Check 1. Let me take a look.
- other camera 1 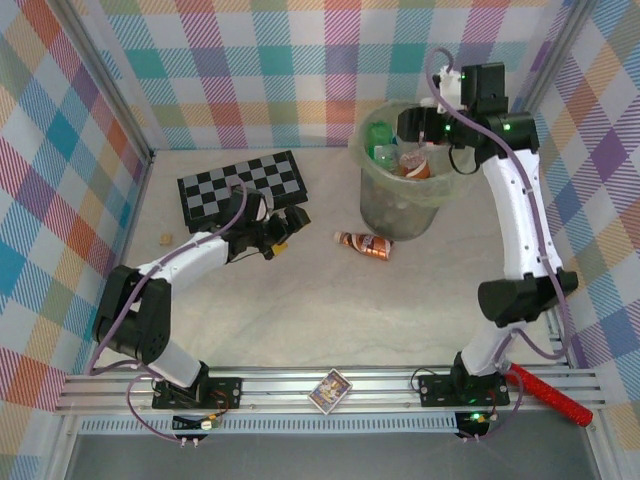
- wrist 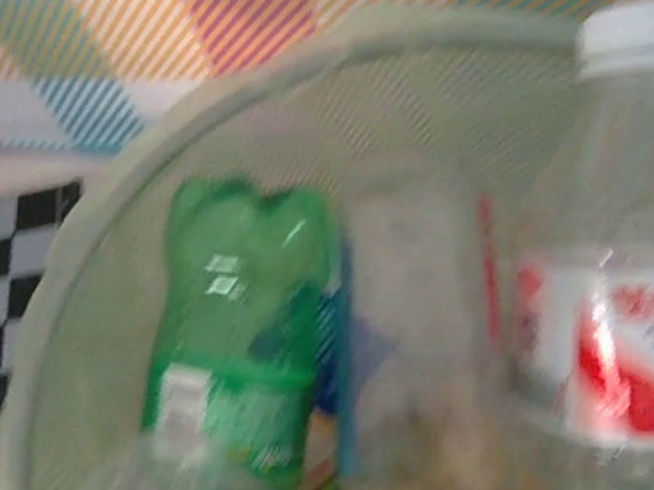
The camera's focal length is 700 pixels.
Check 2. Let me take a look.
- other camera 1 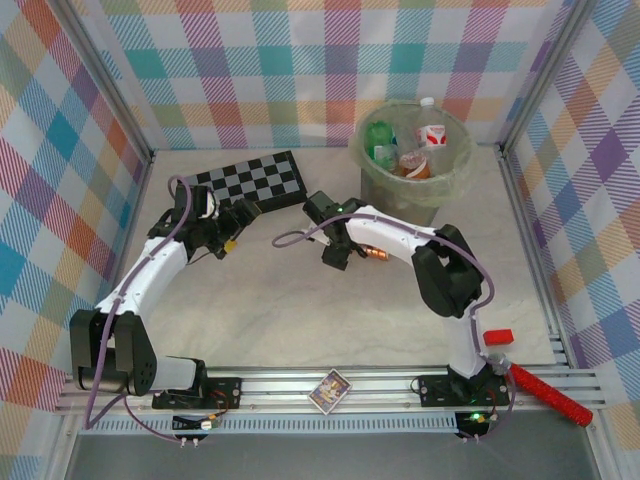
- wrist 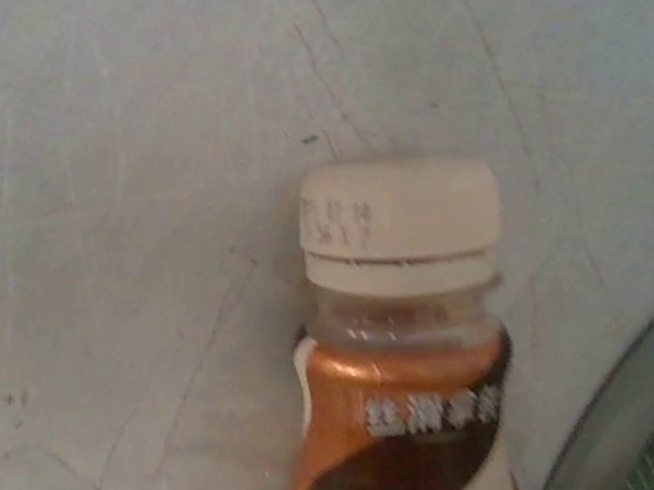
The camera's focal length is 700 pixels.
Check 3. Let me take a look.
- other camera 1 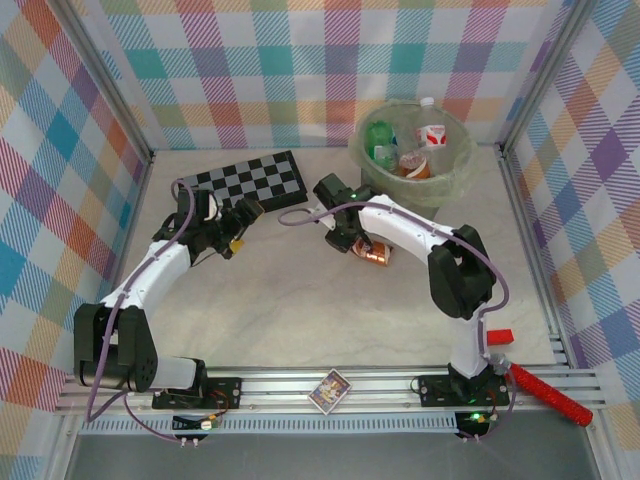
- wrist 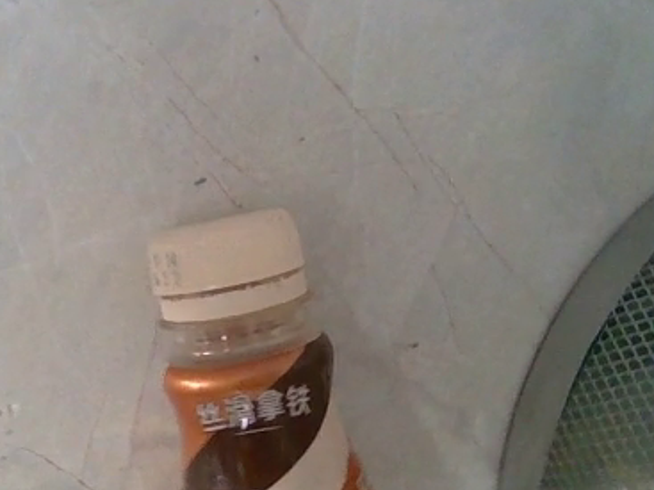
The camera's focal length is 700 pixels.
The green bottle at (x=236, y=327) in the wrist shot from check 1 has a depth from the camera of 23.2 centimeters.
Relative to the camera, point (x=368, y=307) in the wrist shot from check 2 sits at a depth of 11.2 centimeters.
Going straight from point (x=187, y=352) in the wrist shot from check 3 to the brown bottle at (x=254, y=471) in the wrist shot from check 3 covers 2.7 centimeters.
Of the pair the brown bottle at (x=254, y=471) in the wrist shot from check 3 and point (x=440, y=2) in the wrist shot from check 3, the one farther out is point (x=440, y=2) in the wrist shot from check 3.
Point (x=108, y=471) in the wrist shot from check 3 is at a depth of 16.2 centimeters.
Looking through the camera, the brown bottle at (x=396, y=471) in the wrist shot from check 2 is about 11.1 centimeters away.
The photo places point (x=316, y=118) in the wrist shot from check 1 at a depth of 25.9 centimeters.
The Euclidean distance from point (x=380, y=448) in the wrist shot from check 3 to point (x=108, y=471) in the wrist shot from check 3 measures 7.3 centimeters.
